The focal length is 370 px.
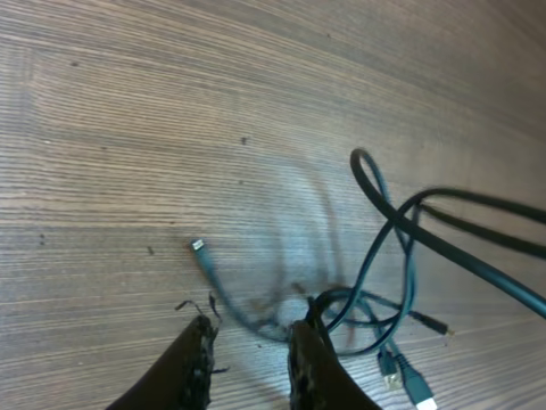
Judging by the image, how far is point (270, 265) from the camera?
304mm

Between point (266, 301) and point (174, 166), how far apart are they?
0.13m

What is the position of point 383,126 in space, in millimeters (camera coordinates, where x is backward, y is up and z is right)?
(-360, 75, 106)

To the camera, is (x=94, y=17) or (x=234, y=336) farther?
(x=234, y=336)

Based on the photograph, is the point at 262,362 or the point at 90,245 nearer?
the point at 90,245

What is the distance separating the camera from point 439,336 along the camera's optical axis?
0.44 m

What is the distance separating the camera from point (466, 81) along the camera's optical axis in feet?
1.39

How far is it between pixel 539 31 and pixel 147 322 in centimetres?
59.2

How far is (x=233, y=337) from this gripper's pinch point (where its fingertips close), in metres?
0.21

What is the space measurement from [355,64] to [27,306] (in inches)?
12.39

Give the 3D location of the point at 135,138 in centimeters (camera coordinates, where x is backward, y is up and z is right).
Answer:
(-23.8, 4.4, -9.0)

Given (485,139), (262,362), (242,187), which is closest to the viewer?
(242,187)

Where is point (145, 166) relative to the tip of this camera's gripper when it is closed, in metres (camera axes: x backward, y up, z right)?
(-0.148, 0.059, -0.080)

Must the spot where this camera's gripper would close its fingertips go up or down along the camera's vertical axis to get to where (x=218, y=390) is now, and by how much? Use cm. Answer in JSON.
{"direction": "down", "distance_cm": 11.2}

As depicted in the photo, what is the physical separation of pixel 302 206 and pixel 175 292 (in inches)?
4.92

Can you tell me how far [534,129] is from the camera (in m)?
0.51

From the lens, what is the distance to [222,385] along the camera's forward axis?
0.951 feet

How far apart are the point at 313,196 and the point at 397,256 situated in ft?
0.43

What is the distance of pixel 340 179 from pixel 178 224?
154mm

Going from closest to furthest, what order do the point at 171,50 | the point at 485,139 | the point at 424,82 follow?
the point at 171,50 → the point at 424,82 → the point at 485,139

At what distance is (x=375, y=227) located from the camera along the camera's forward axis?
36.7 centimetres

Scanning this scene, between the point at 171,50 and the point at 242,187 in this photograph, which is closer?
the point at 171,50

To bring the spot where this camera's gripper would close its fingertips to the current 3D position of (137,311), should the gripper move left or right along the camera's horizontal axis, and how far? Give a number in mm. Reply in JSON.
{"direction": "left", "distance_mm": 88}

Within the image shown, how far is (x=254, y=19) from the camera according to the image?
10.90 inches

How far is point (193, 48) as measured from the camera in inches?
10.00

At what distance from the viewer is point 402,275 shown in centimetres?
39.4

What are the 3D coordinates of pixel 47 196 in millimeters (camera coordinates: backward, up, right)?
(-214, 5, -136)
